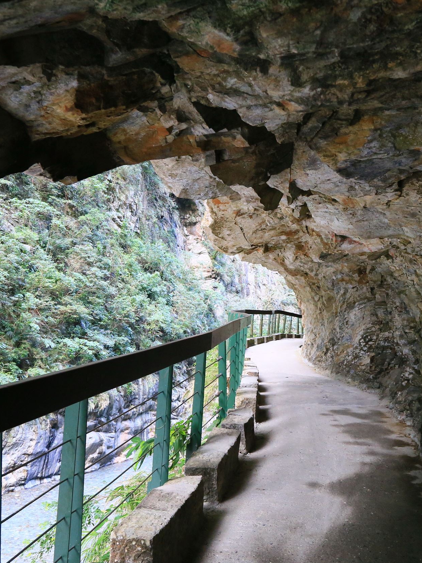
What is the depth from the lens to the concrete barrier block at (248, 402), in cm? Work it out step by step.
Opposite edges: (254, 387), (254, 415)
True span across the view ≈ 33.7 cm
Span in the image = 415 − 387 = 28 px
Focal length ≈ 470 px
Depth = focal length × true span ÷ span in the image = 470 × 33.7 ÷ 28 = 565.7 cm
